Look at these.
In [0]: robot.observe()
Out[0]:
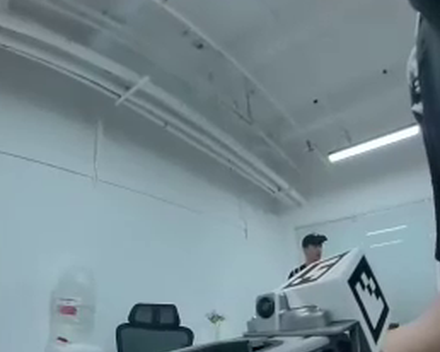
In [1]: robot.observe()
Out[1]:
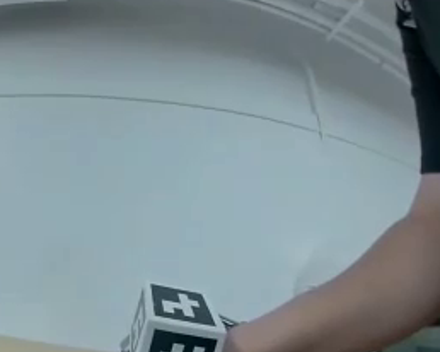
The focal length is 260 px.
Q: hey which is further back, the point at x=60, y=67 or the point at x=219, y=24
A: point at x=219, y=24
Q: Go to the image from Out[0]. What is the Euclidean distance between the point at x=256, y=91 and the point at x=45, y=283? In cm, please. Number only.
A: 346
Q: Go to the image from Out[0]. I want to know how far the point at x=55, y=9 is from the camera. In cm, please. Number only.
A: 163
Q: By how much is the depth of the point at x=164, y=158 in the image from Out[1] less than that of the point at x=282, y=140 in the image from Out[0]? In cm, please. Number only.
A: 314
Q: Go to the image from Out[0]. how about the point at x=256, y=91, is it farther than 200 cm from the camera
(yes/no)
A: yes
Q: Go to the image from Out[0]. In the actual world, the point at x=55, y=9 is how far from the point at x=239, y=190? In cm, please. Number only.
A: 330
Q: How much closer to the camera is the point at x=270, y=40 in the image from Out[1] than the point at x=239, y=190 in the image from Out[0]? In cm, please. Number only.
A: 188
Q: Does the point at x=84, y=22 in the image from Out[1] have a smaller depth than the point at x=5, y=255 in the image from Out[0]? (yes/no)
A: no
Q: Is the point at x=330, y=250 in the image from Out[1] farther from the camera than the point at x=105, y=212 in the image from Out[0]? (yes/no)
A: no
